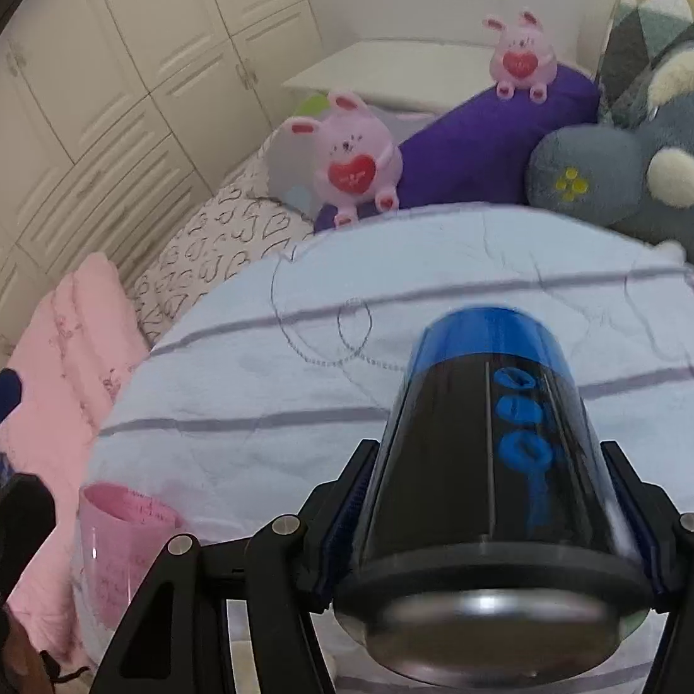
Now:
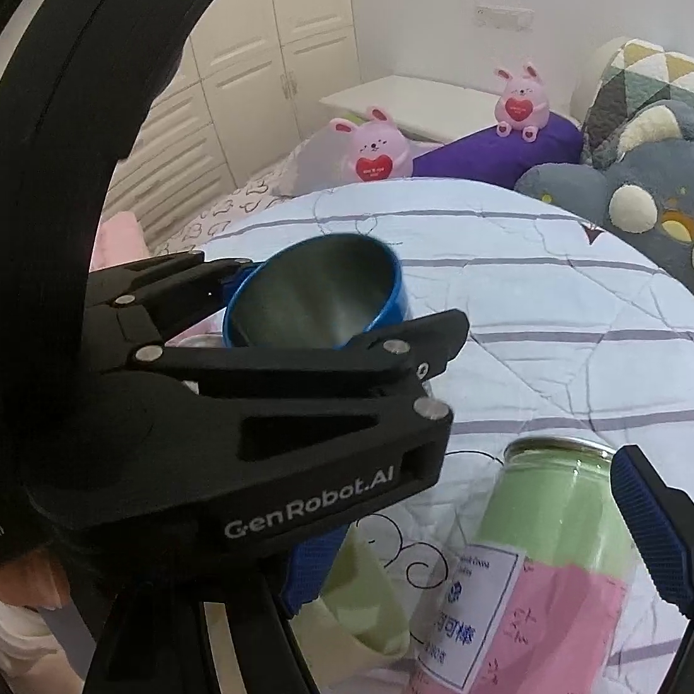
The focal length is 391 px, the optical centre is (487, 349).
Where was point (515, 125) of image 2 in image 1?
[518, 84]
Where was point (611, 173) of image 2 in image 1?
[642, 134]
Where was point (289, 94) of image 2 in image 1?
[250, 84]
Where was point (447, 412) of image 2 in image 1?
moved
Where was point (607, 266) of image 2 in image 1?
out of view
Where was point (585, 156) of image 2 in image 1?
[603, 111]
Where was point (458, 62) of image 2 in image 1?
[431, 17]
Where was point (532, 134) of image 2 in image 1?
[542, 94]
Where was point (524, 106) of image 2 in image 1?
[527, 61]
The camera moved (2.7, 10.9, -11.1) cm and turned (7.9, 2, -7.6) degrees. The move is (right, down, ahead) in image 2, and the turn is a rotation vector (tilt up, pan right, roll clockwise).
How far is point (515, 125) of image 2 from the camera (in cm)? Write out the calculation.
In image 1: (518, 84)
Lens distortion: too large to triangulate
Estimated depth: about 69.5 cm
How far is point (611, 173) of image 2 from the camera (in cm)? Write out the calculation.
In image 1: (642, 134)
Lens distortion: too large to triangulate
Estimated depth: about 67.4 cm
